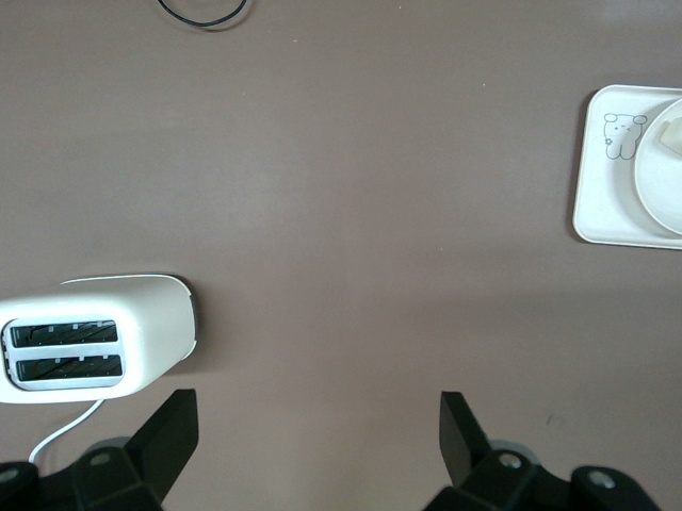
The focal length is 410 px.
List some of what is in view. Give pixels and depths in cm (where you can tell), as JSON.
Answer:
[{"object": "plate", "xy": [663, 186], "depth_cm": 59.0}, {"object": "bun", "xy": [667, 134]}, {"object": "white toaster", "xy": [97, 342], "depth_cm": 51.9}]

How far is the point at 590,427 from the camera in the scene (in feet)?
2.071

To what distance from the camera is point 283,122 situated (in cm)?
60.0

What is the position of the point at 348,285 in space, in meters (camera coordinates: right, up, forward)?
(0.007, -0.039, 0.622)

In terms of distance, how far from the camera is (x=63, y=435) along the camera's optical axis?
66.1 cm

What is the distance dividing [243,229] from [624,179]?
0.561 m

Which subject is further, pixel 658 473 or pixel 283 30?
pixel 658 473

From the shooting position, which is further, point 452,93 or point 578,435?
point 578,435

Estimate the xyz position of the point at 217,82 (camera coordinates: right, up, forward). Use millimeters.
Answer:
(-184, 258, 597)

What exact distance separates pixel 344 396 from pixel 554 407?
1.060 ft

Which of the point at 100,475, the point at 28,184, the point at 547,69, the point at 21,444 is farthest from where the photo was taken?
the point at 21,444

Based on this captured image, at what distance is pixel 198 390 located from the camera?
646 mm

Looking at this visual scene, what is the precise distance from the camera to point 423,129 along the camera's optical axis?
59.5 cm

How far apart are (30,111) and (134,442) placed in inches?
27.35

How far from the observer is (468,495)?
8.9 cm

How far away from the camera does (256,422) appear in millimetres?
648

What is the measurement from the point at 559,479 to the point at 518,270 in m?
0.547

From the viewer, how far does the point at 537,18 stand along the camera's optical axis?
0.575 meters
